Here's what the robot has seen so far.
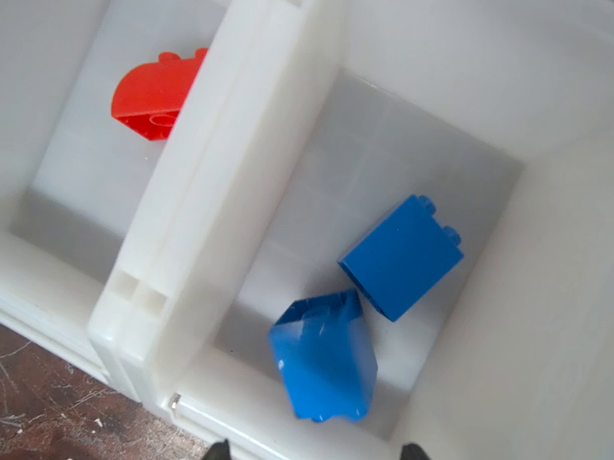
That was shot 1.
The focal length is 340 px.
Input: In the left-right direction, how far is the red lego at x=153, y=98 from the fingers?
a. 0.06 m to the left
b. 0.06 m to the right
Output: a
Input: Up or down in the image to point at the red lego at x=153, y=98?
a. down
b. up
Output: b
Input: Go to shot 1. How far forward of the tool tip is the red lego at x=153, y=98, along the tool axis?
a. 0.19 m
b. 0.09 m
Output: b
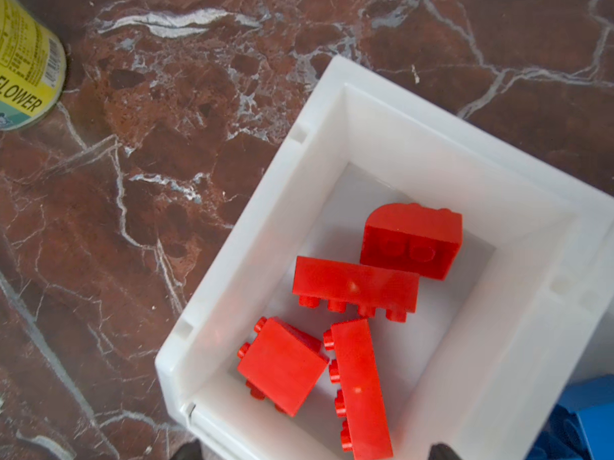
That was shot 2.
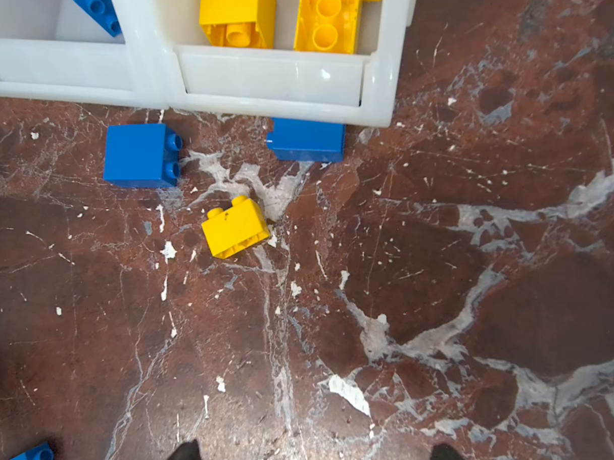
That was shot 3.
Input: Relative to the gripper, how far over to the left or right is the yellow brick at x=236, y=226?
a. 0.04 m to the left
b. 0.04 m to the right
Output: a
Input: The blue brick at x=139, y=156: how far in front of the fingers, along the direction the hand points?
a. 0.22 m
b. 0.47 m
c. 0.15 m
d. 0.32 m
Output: c
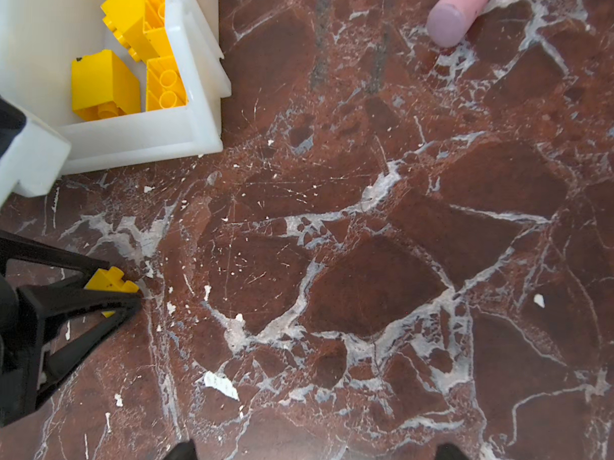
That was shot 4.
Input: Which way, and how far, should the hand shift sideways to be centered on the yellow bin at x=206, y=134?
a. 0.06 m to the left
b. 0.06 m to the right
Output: a
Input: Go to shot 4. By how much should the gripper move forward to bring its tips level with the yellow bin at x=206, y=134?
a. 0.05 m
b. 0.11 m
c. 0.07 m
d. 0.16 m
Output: d
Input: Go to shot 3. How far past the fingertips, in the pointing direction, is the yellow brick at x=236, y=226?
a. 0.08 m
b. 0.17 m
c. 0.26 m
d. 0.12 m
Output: d
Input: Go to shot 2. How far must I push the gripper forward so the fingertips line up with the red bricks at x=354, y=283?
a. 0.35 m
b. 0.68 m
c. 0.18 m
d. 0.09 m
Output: d
